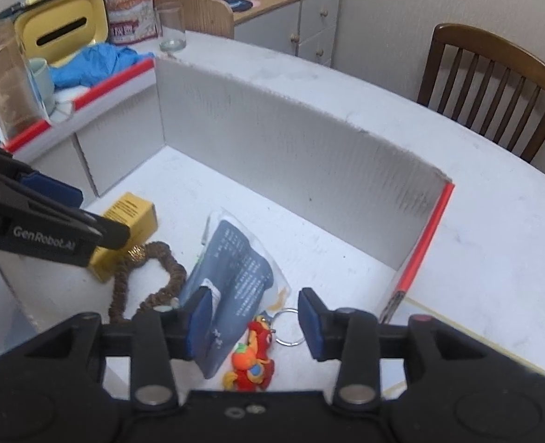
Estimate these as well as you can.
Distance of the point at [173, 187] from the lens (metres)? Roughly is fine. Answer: 0.33
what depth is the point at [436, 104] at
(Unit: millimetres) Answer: 968
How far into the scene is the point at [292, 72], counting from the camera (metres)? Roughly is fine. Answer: 0.49
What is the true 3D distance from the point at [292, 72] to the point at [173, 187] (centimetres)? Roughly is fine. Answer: 28
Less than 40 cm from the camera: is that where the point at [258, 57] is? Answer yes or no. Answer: no
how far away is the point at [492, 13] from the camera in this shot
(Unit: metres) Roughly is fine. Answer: 0.72
